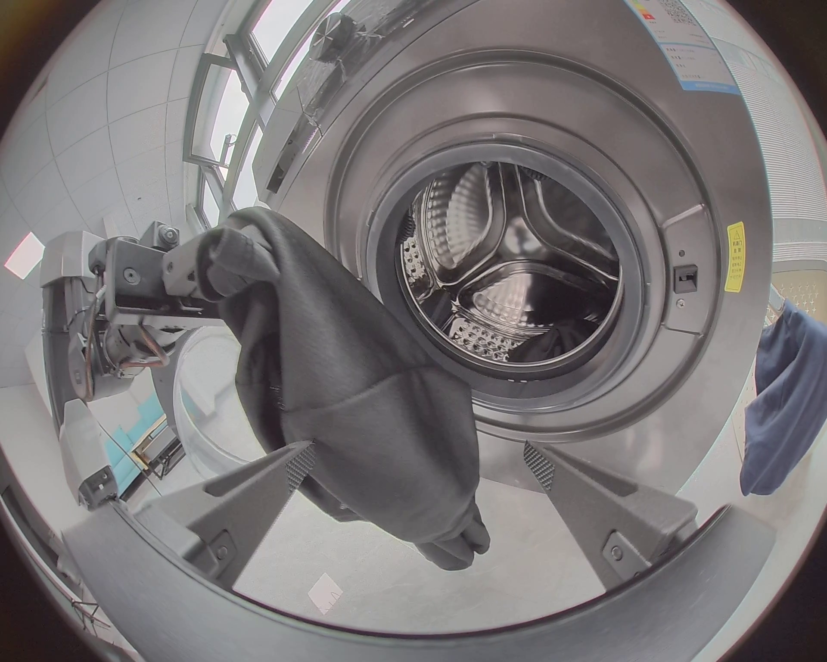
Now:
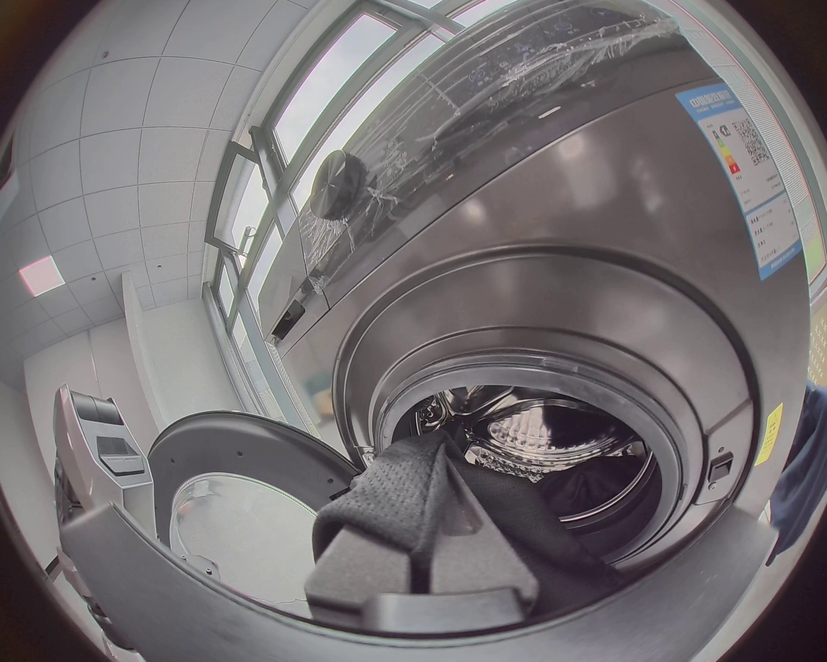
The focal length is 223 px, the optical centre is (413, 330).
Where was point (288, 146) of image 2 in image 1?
[268, 48]
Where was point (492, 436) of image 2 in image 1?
[476, 306]
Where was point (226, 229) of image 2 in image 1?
[204, 143]
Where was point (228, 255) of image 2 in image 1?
[209, 170]
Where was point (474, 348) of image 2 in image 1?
[442, 139]
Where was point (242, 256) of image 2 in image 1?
[223, 168]
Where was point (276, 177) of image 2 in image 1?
[256, 78]
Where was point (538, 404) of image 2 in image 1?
[520, 270]
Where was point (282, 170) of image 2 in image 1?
[263, 71]
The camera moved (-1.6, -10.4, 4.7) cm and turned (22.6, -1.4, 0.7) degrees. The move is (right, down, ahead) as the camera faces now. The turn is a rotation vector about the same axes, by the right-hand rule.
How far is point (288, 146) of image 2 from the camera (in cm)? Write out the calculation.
In image 1: (268, 48)
Lens distortion: too large to triangulate
Depth by eye: about 123.1 cm
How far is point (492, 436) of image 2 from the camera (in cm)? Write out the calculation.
In image 1: (476, 306)
Lens distortion: too large to triangulate
Depth by eye: about 51.0 cm
